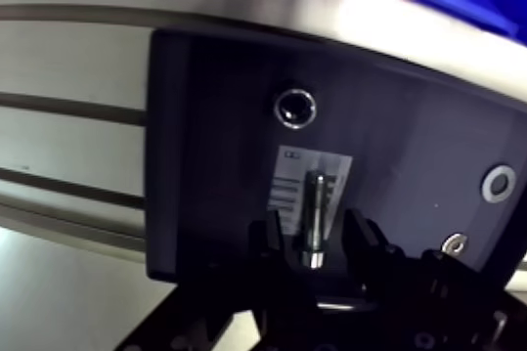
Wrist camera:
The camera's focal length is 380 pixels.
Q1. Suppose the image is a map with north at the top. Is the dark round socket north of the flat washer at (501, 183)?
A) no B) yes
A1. B)

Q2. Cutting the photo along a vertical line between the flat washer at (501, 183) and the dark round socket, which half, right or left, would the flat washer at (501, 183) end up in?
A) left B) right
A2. B)

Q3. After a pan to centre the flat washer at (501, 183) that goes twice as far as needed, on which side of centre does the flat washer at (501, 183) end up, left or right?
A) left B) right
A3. A)

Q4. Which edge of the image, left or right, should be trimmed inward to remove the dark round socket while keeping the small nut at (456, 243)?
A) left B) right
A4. A)

